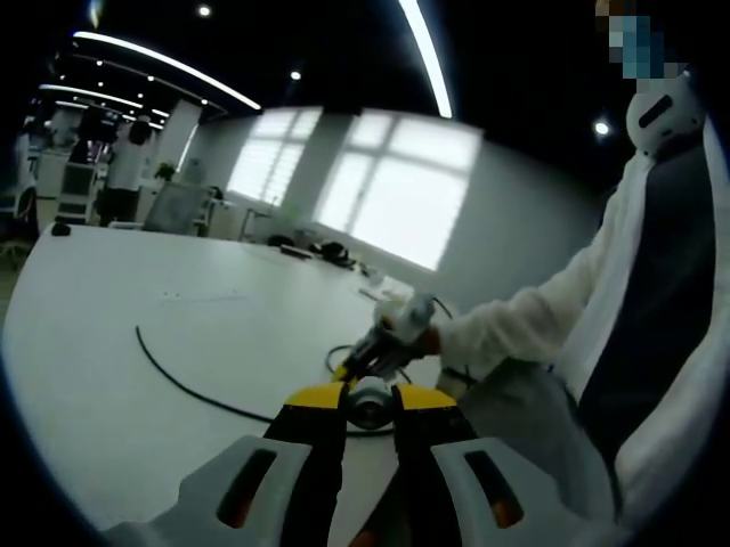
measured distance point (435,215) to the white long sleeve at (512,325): 2.32 metres
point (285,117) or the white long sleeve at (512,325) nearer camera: The white long sleeve at (512,325)
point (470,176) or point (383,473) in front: Point (383,473)
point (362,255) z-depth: 2.80 metres
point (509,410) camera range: 0.27 metres
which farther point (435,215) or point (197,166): Point (197,166)
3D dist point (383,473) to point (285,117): 4.37 metres
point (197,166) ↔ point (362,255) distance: 4.39 metres
